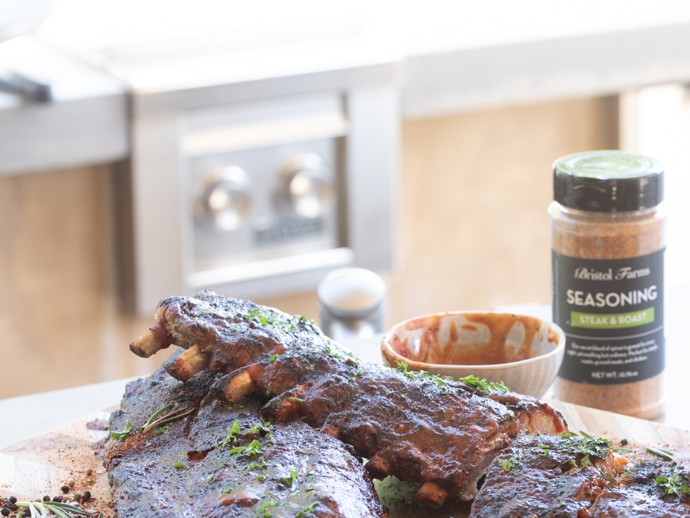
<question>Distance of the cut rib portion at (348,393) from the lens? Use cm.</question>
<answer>Around 98.0 cm.</answer>
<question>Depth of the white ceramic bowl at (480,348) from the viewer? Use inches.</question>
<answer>It's 44.2 in away.</answer>
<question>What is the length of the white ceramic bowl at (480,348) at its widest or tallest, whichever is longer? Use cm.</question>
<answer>I'd say 10.2 cm.</answer>
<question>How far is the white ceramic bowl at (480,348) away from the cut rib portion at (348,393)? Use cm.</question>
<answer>approx 15.6 cm</answer>
